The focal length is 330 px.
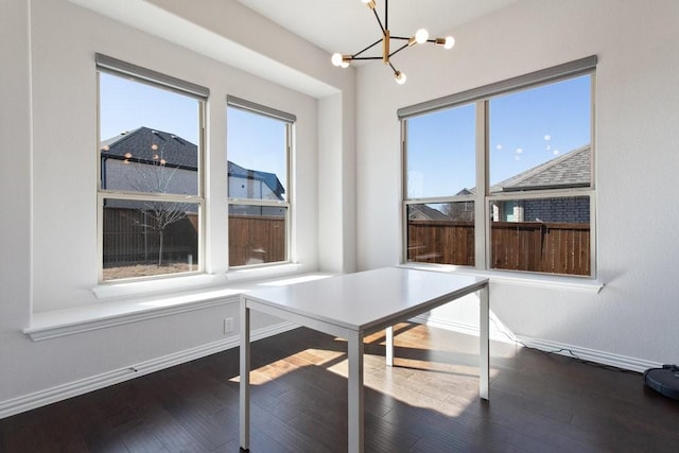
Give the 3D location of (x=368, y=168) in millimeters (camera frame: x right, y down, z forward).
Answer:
(364, -728, 4148)

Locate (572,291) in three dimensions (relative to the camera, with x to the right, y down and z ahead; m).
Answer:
(1.92, 0.53, 2.74)

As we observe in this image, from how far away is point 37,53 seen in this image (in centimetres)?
229

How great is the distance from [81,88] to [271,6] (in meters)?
1.73

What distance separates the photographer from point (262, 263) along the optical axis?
383cm

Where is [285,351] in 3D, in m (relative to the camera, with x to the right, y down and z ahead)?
(-0.47, 1.09, 2.91)

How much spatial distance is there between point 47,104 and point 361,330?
2.68 metres

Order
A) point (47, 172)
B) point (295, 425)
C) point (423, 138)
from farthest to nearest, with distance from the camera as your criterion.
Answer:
point (423, 138), point (47, 172), point (295, 425)

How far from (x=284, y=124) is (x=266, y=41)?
1009mm

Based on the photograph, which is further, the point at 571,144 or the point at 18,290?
the point at 571,144

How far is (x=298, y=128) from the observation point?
13.5ft

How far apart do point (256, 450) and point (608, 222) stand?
291 cm

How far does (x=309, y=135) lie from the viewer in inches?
167

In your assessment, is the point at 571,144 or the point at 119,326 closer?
the point at 119,326

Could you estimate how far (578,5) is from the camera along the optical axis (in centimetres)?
268

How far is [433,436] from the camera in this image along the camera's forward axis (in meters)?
1.76

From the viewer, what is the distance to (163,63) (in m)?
2.91

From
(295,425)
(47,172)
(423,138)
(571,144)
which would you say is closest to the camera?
(295,425)

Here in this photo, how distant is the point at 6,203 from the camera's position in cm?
194

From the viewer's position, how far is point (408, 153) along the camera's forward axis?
3.89 metres

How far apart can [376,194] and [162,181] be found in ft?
7.59

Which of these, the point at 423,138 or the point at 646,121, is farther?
the point at 423,138

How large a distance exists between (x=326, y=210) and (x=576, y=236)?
263cm
